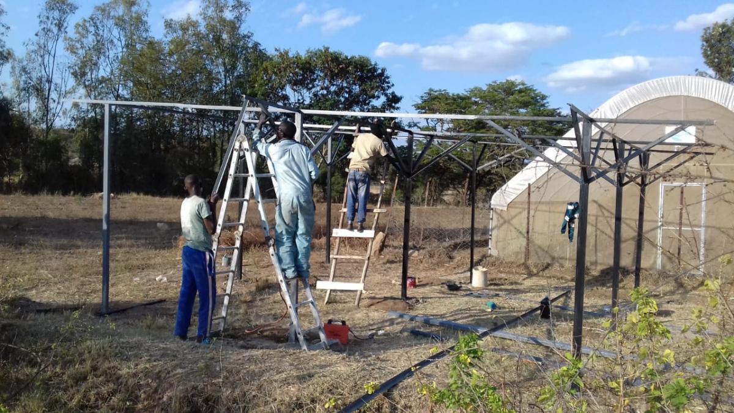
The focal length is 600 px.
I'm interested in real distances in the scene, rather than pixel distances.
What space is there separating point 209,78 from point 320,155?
2371 centimetres

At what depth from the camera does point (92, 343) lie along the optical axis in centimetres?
549

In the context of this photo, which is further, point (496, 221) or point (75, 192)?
point (75, 192)

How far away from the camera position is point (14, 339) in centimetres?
565

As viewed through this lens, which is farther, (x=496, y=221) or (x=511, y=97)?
(x=511, y=97)

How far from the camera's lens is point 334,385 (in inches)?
196

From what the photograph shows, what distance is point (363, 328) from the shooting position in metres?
8.04

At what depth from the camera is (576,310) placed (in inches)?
258

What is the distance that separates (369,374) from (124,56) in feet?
115

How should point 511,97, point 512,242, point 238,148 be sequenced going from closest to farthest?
point 238,148 → point 512,242 → point 511,97

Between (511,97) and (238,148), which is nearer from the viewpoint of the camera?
(238,148)

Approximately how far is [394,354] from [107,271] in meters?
4.03

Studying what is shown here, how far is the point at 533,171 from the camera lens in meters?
14.3

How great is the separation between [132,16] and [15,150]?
10.8 metres

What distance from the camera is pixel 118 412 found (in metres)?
4.74

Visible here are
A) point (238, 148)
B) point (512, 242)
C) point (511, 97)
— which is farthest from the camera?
point (511, 97)

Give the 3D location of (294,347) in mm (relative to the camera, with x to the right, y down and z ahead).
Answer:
(-756, 1468, 6285)

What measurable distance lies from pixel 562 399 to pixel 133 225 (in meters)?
17.9

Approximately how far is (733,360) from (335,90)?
25.4 meters

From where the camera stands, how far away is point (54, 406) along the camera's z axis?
187 inches

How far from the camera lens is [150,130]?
34844mm

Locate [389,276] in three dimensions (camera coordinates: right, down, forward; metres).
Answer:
(0.47, 1.47, 12.70)

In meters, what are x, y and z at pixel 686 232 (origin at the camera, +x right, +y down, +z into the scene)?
(7.09, 0.58, 13.35)
